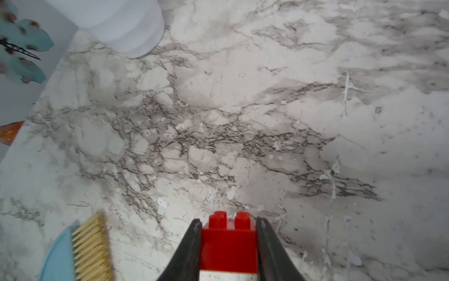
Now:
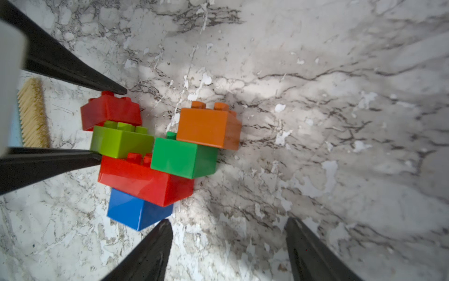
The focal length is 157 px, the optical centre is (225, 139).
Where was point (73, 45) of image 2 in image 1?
[152, 180]
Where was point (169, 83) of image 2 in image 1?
[302, 255]
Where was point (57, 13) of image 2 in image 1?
[128, 140]
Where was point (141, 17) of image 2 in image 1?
[247, 168]
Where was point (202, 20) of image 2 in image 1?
[329, 187]
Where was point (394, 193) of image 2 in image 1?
out of view
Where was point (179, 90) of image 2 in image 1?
[319, 266]
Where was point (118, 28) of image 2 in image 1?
[217, 174]
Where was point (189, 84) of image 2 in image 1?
[331, 261]
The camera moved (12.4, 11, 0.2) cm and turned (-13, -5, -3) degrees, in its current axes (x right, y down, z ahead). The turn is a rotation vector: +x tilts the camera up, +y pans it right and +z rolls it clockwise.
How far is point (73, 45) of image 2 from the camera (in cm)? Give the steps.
Same point in image 1: (152, 180)
Lens distortion: small, but non-square pixels can throw off triangulation
Depth by eye ~ 20.2 cm
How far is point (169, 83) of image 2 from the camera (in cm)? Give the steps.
Same point in image 1: (302, 255)
Lens distortion: small, but non-square pixels can throw off triangulation
Depth by eye ~ 14.2 cm
